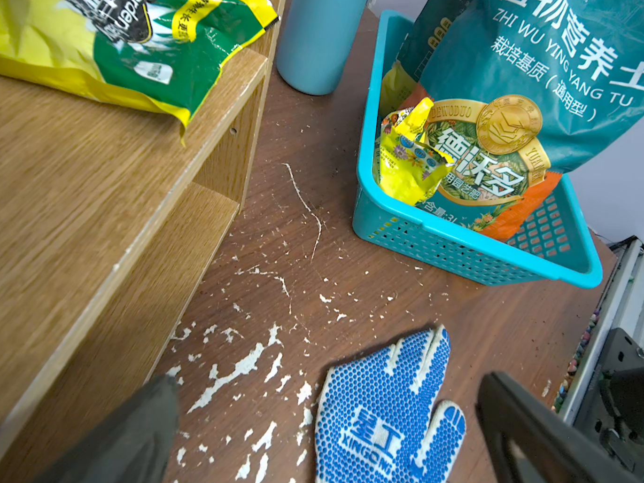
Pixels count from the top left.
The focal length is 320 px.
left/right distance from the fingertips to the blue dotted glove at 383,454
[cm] right: 4.8
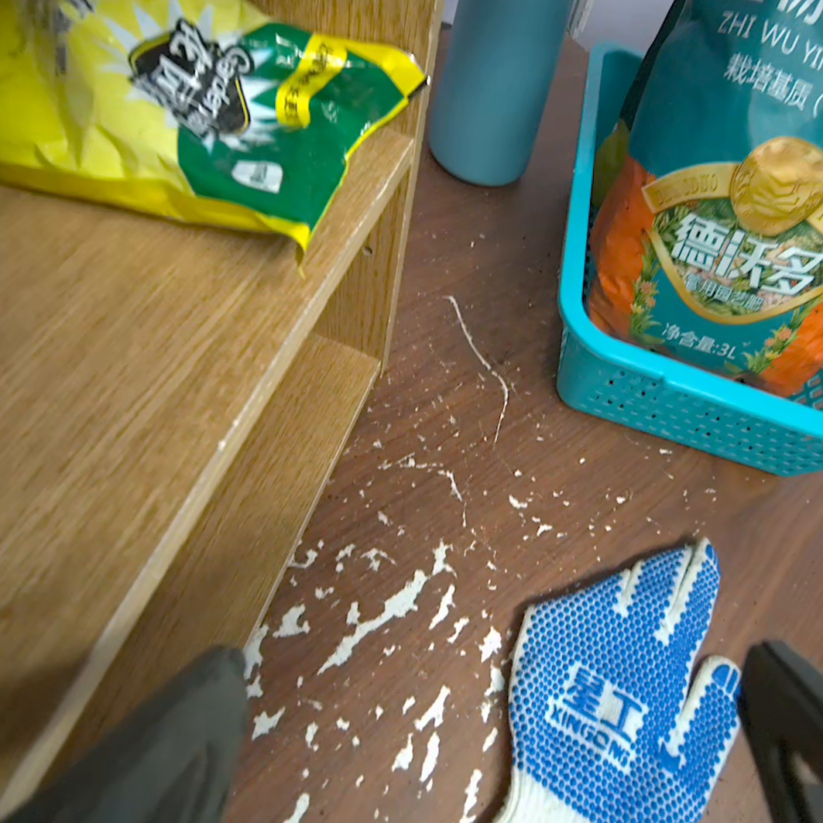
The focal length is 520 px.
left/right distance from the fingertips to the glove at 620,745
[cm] right: 7.0
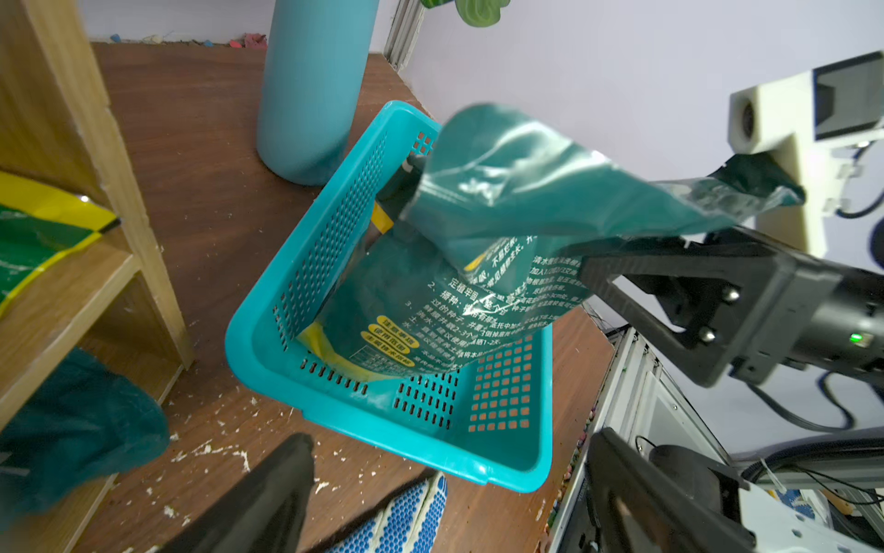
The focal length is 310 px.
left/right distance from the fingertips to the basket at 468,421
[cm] right: 2.4
